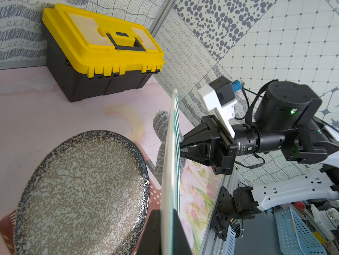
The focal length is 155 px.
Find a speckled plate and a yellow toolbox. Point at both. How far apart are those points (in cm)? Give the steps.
Speckled plate: at (83, 197), depth ≈ 29.5 cm
Yellow toolbox: at (100, 43), depth ≈ 38.5 cm
Gap in the image plane ≈ 31.9 cm
Depth gap = 38.5 − 29.5 = 9.0 cm
Distance = √(gap in the image plane² + depth gap²) = √(31.9² + 9.0²) = 33.1 cm
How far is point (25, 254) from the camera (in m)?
0.215
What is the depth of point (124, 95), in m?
0.605
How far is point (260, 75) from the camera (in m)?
0.641
